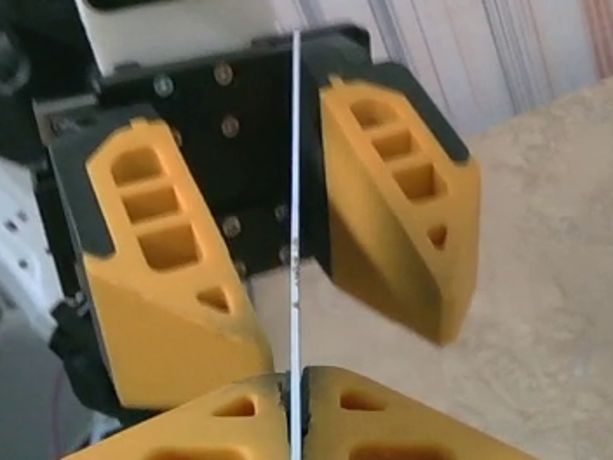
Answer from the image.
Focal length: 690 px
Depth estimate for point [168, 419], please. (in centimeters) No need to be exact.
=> 8
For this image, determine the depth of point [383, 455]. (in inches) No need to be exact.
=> 3
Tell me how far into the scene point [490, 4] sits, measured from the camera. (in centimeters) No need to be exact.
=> 73
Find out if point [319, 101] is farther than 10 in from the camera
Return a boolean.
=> False
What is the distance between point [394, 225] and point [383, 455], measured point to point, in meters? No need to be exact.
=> 0.07
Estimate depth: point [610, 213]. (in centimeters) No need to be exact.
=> 56
